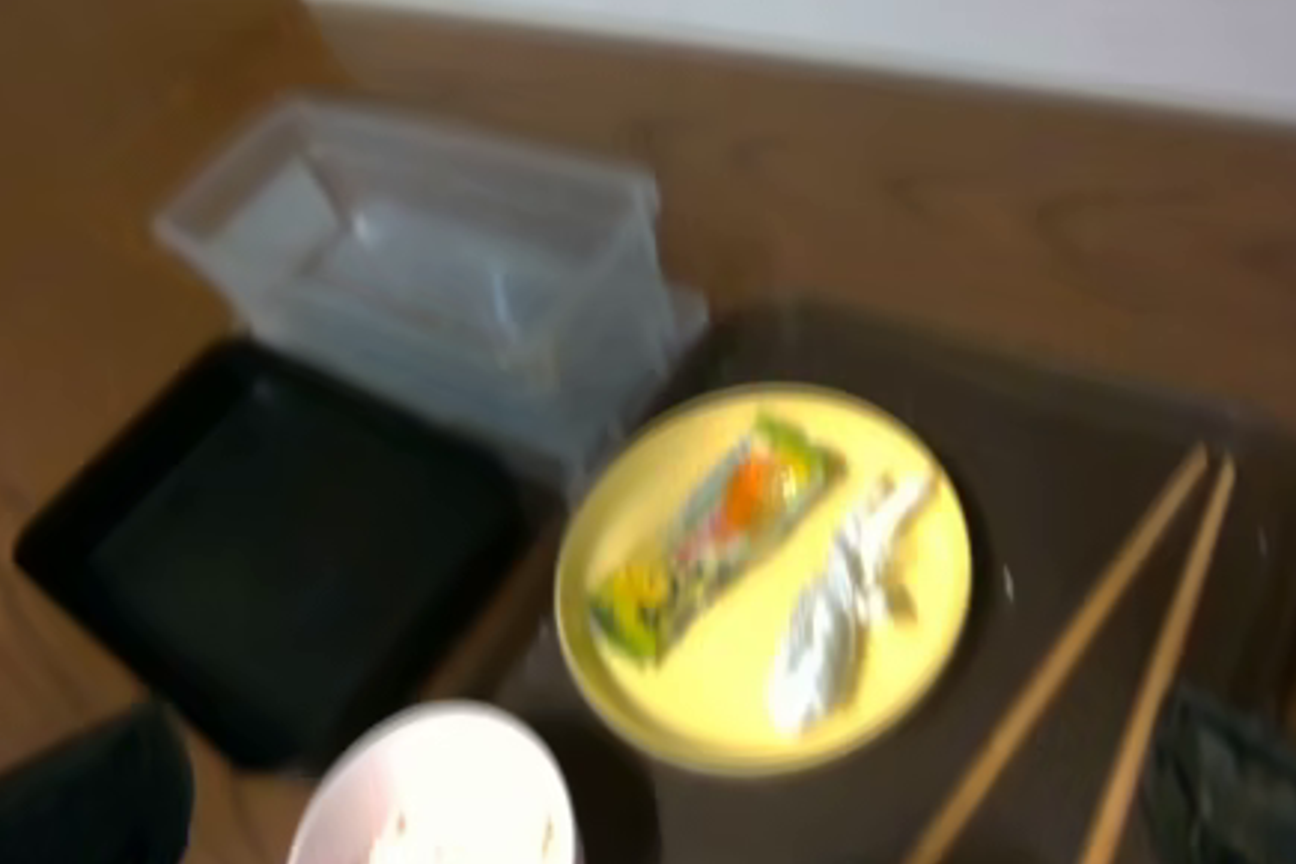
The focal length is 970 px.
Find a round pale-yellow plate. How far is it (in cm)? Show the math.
Location: (686, 707)
Edges: (618, 730), (913, 435)
Apparent size = √((913 − 618)² + (730 − 435)²) = 417 px
Actual size ≈ 18.7 cm
Depth = focal length × actual size ÷ apparent size = 970 × 18.7 ÷ 417 = 43.5 cm
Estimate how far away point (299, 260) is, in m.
0.677
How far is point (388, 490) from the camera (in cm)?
54.6
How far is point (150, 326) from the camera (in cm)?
71.1
